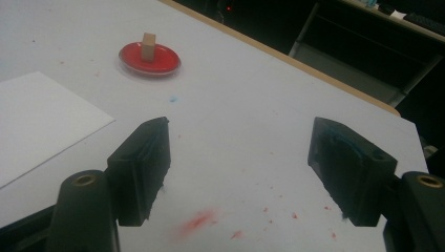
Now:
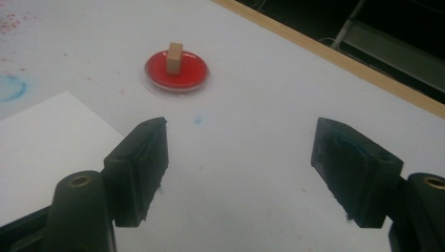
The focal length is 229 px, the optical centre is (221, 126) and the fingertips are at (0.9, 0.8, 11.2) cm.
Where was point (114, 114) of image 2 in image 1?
[91, 93]
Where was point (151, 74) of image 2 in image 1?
[126, 59]
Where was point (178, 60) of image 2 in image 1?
[153, 47]
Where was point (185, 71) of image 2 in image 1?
[158, 60]
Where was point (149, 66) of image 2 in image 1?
[123, 53]
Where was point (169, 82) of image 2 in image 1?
[144, 67]
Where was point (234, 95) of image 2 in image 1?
[204, 81]
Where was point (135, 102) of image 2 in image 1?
[111, 83]
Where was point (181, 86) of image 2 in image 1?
[155, 71]
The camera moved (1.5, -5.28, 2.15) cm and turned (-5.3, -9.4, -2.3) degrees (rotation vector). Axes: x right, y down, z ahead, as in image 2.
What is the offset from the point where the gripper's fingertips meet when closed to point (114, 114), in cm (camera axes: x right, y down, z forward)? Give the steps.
Match in image 1: (91, 93)
Lens distortion: small
With the camera's turn undone = (91, 93) rotated by (5.3, 9.4, 2.3) degrees = (137, 70)
Shift in y = 70 - 114 = -44 px
Pixels from centre = 70 - 126 = -56 px
Depth = (focal length · move down - pixels from centre · move ahead) / shift = (229 · (-5.28) - (-56) · 2.15) / (-44) = (-1209.12 - (-120.4)) / (-44) = -1088.72 / (-44) = 24.7 cm
Right of the camera = (x - centre x) · depth / focal length = (114 - 221) · 24.7 / 229 = -11.5 cm
Down from the camera = (y - centre y) · depth / focal length = (114 - 126) · 24.7 / 229 = -1.3 cm
From the fingertips = (right, down, depth) - fingertips = (-11.5, -1.3, 24.7) - (0.9, 0.8, 11.2) = (-12.4, -2.1, 13.5) cm
Is that point where the fingertips would close? no
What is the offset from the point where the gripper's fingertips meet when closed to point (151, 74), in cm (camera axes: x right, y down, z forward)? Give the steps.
Match in image 1: (126, 59)
Lens distortion: small
With the camera's turn undone = (126, 59) rotated by (5.3, 9.4, 2.3) degrees = (168, 36)
Shift in y = 36 - 74 = -38 px
Pixels from centre = 36 - 126 = -90 px
Depth = (focal length · move down - pixels from centre · move ahead) / shift = (229 · (-5.28) - (-90) · 2.15) / (-38) = (-1209.12 - (-193.5)) / (-38) = -1015.62 / (-38) = 26.7 cm
Right of the camera = (x - centre x) · depth / focal length = (151 - 221) · 26.7 / 229 = -8.2 cm
Down from the camera = (y - centre y) · depth / focal length = (74 - 126) · 26.7 / 229 = -6.1 cm
From the fingertips = (right, down, depth) - fingertips = (-8.2, -6.1, 26.7) - (0.9, 0.8, 11.2) = (-9.1, -6.9, 15.5) cm
Is that point where the fingertips would close? no
